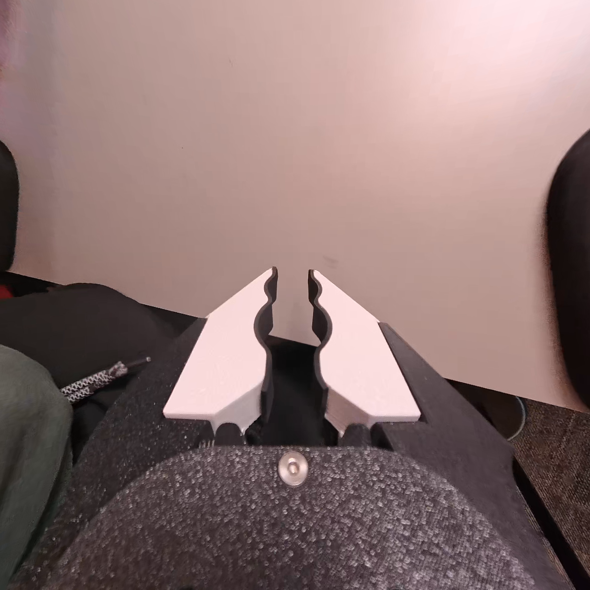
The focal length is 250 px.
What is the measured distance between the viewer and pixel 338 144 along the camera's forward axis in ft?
0.588

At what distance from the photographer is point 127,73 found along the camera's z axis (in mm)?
235

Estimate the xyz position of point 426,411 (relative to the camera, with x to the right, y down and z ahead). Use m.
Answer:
(0.034, 0.030, 0.064)

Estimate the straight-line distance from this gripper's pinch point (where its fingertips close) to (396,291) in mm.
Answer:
81

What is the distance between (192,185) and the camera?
0.230m

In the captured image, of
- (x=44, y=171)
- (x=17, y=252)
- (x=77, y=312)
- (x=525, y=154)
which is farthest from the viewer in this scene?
(x=17, y=252)

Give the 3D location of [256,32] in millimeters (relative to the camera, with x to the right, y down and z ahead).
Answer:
(-29, -198, 186)

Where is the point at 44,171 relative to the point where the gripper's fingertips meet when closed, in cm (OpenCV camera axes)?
(-30.7, -13.7, 15.1)

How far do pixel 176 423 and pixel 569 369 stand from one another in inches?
8.49

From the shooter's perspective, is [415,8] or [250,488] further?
[415,8]

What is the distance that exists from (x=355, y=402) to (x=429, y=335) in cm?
13.8

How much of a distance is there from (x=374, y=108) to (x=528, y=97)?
0.274 feet

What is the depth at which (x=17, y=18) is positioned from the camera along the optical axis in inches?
10.81

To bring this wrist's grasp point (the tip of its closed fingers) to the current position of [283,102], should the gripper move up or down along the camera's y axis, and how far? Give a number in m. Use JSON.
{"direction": "up", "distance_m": 0.132}

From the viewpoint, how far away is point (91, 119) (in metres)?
0.261

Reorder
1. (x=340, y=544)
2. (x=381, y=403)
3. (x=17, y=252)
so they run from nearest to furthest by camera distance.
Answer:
1. (x=340, y=544)
2. (x=381, y=403)
3. (x=17, y=252)

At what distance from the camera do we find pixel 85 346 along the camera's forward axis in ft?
0.679

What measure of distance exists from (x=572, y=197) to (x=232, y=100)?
23.6cm

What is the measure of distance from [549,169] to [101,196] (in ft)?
1.267

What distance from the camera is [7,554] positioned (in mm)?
122

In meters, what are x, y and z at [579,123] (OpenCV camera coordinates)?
(0.153, -0.093, 0.133)

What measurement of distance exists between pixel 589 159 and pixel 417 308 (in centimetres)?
11.2

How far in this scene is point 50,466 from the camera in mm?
145

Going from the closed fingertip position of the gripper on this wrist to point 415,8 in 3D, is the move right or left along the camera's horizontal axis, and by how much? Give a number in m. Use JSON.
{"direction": "right", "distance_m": 0.073}

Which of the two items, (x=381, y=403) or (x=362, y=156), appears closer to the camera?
(x=381, y=403)

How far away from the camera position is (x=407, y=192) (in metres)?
0.168

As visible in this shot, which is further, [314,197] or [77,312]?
[77,312]
